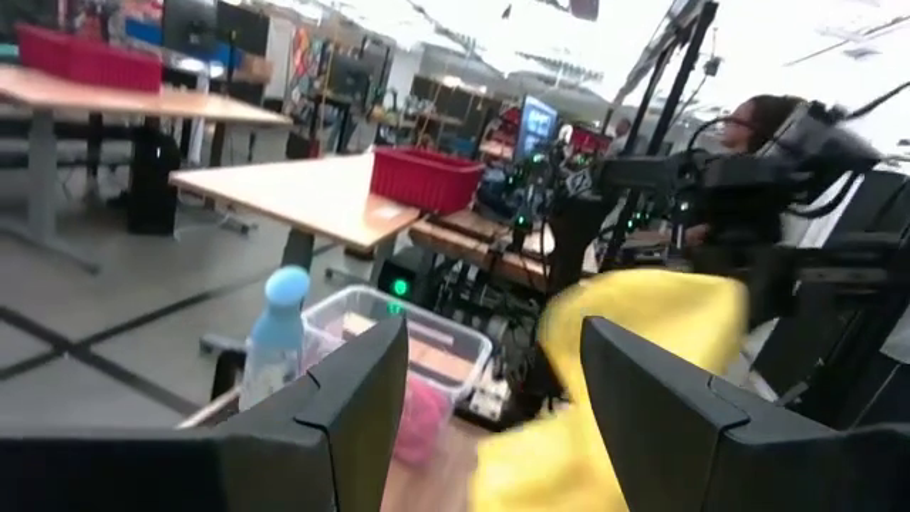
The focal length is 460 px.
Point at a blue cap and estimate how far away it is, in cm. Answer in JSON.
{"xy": [289, 282], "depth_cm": 51.5}
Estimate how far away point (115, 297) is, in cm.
231.3
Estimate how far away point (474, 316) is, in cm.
285.5
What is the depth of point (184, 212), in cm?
358.2
